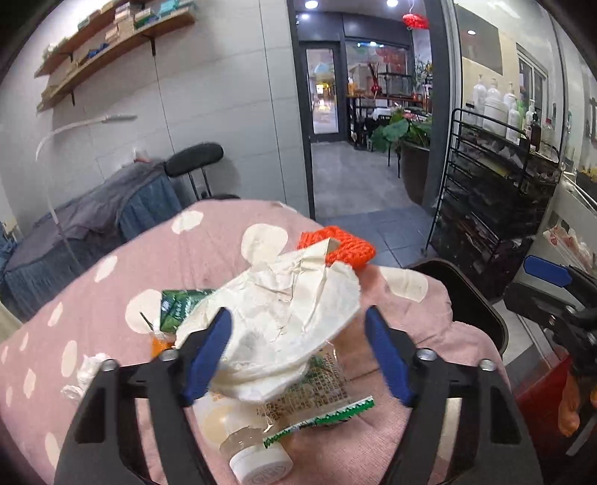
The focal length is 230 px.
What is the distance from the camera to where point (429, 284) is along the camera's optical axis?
248 mm

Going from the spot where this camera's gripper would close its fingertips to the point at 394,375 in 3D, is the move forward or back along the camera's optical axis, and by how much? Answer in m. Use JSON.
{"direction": "back", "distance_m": 0.059}

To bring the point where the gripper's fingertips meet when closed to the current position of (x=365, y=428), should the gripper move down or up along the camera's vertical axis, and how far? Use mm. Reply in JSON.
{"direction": "down", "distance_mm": 95}

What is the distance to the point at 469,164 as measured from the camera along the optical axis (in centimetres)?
77.1

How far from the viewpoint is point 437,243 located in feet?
3.794

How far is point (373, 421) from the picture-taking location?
5.03 inches

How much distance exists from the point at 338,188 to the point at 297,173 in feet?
4.008

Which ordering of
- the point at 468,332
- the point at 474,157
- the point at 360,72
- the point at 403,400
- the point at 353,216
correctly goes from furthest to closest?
1. the point at 360,72
2. the point at 353,216
3. the point at 474,157
4. the point at 468,332
5. the point at 403,400

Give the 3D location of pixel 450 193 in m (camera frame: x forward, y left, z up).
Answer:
(0.968, -0.769, 0.290)

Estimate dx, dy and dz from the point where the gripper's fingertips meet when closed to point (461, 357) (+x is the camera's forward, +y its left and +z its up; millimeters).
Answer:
(21, -146, -62)

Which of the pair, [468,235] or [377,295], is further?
[468,235]

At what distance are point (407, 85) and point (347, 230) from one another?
3892 mm

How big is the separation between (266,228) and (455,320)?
52.0cm

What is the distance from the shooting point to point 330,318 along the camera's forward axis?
110 mm

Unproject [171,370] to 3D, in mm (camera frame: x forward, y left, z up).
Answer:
(62, 44, -41)

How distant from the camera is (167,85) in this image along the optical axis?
830mm

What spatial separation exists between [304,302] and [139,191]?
3.102 ft

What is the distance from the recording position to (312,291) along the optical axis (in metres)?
0.120

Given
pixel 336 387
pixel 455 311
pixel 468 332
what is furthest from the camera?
pixel 455 311

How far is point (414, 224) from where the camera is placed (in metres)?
1.514

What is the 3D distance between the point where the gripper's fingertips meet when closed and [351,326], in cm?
9.4

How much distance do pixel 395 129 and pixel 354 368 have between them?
82.45 inches

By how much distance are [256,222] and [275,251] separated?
7.2 centimetres

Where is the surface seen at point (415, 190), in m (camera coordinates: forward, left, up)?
(1.944, -1.098, 0.573)

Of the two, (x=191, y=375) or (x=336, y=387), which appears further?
(x=336, y=387)

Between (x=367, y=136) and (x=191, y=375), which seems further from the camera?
(x=367, y=136)

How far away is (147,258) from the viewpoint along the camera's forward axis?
1.057ft
